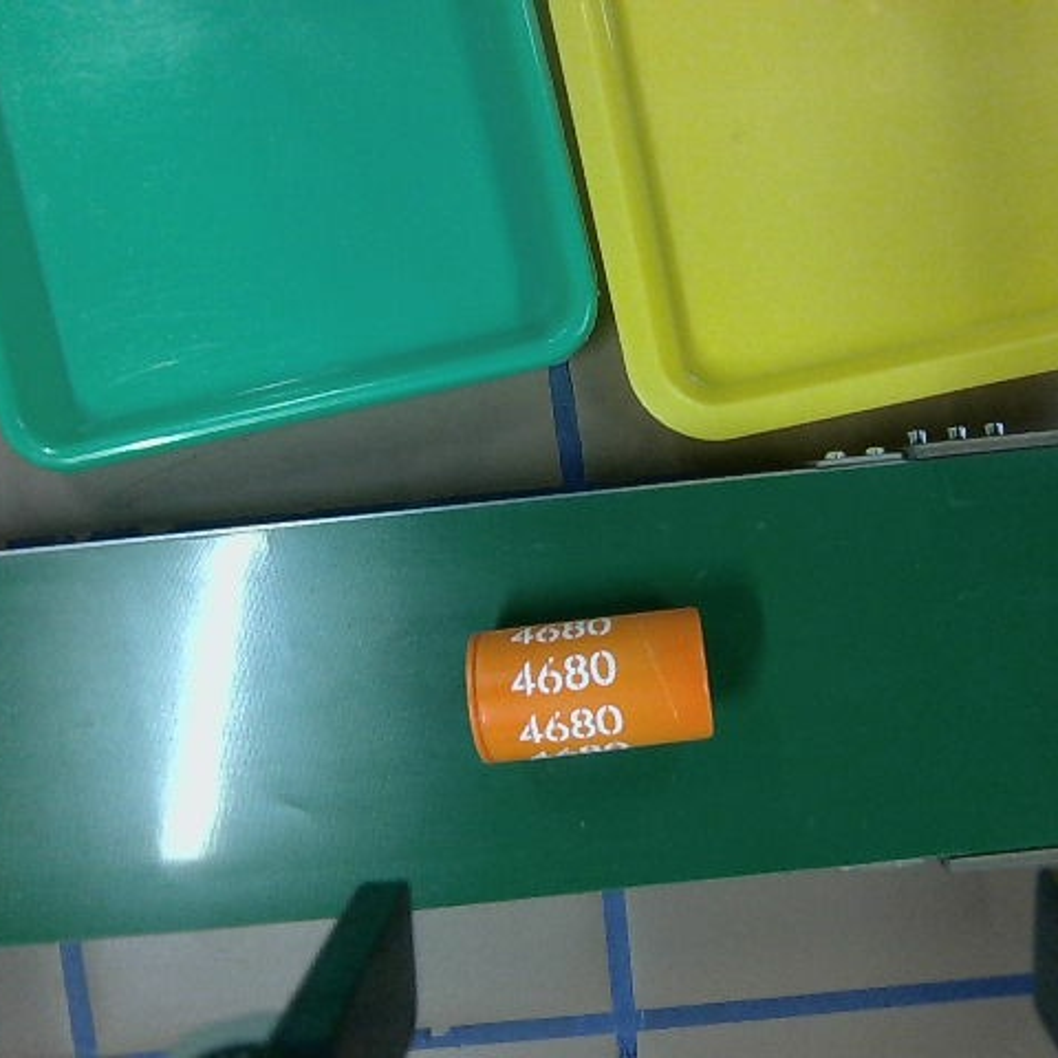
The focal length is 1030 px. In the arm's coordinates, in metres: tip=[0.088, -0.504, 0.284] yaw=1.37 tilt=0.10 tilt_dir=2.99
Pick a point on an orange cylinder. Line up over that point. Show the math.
Orange cylinder: at (596, 684)
Where the gripper would land: (682, 698)
Offset right in the image ~ -0.028 m
Offset up in the image ~ 0.004 m
Image right, in the arm's axes = (cos(yaw), sin(yaw)) = (cos(1.37), sin(1.37)) = (0.199, 0.980)
Image up, in the arm's axes = (-sin(yaw), cos(yaw)) = (-0.980, 0.199)
Move = offset right * image right + offset up * image up = -0.028 * (0.199, 0.980) + 0.004 * (-0.980, 0.199) = (-0.009, -0.027) m
Target = tip + move = (0.088, -0.504) + (-0.009, -0.027) = (0.079, -0.531) m
Length of the move = sqrt((-0.009)**2 + (-0.027)**2) = 0.028 m
Already lined up (within 0.02 m)? 0.028 >= 0.02, so no
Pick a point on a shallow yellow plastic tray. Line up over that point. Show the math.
Shallow yellow plastic tray: at (869, 203)
Where the gripper would land: (682, 698)
Offset right in the image ~ 0.085 m
Offset up in the image ~ 0.192 m
Image right, in the arm's axes = (cos(yaw), sin(yaw)) = (cos(1.37), sin(1.37)) = (0.199, 0.980)
Image up, in the arm's axes = (-sin(yaw), cos(yaw)) = (-0.980, 0.199)
Move = offset right * image right + offset up * image up = 0.085 * (0.199, 0.980) + 0.192 * (-0.980, 0.199) = (-0.171, 0.122) m
Target = tip + move = (0.088, -0.504) + (-0.171, 0.122) = (-0.083, -0.382) m
Length of the move = sqrt((-0.171)**2 + 0.122**2) = 0.210 m
Already lined up (within 0.02 m)? 0.210 >= 0.02, so no
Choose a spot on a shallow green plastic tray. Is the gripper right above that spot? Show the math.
Shallow green plastic tray: at (243, 214)
Where the gripper would land: (682, 698)
Offset right in the image ~ -0.179 m
Offset up in the image ~ 0.192 m
Image right, in the arm's axes = (cos(yaw), sin(yaw)) = (cos(1.37), sin(1.37)) = (0.199, 0.980)
Image up, in the arm's axes = (-sin(yaw), cos(yaw)) = (-0.980, 0.199)
Move = offset right * image right + offset up * image up = -0.179 * (0.199, 0.980) + 0.192 * (-0.980, 0.199) = (-0.224, -0.137) m
Target = tip + move = (0.088, -0.504) + (-0.224, -0.137) = (-0.136, -0.641) m
Length of the move = sqrt((-0.224)**2 + (-0.137)**2) = 0.263 m
Lined up (within 0.02 m)? 0.263 >= 0.02, so no
